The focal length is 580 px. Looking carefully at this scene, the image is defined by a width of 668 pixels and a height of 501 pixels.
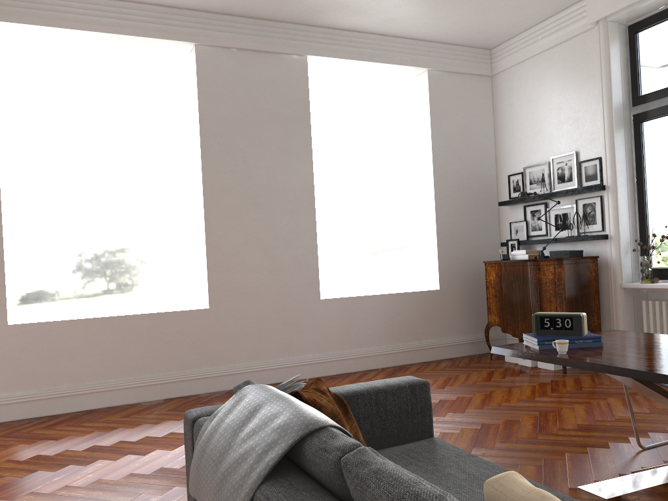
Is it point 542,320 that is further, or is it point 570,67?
point 570,67

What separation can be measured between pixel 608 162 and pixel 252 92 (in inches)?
153

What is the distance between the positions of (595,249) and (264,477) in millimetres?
5618

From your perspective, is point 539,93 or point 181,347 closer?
point 181,347

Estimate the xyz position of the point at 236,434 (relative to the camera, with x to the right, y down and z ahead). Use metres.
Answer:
(-0.34, 0.60, 2.04)

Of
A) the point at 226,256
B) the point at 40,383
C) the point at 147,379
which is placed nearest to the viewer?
the point at 40,383

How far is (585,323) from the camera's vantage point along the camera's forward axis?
3133 millimetres

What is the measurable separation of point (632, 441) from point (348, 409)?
2.27 meters

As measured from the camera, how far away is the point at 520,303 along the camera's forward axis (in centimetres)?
643

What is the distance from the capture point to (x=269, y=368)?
6.31 meters

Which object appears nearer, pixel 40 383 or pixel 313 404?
pixel 313 404

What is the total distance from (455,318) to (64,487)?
16.5 ft

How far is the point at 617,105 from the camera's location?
239 inches

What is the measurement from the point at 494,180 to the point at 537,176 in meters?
0.76

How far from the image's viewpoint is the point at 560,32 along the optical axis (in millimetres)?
6567

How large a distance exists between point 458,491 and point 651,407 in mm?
3172

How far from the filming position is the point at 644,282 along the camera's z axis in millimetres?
5826

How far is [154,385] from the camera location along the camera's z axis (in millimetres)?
5809

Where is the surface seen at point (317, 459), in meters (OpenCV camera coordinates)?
(-0.05, 0.56, 1.66)

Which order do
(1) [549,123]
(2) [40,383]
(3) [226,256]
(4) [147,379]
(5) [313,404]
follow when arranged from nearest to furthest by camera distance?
(5) [313,404] → (2) [40,383] → (4) [147,379] → (3) [226,256] → (1) [549,123]

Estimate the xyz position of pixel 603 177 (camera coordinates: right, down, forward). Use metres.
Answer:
(2.87, -0.91, 6.16)

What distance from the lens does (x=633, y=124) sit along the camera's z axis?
6119mm

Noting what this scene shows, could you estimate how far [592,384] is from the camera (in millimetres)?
5476
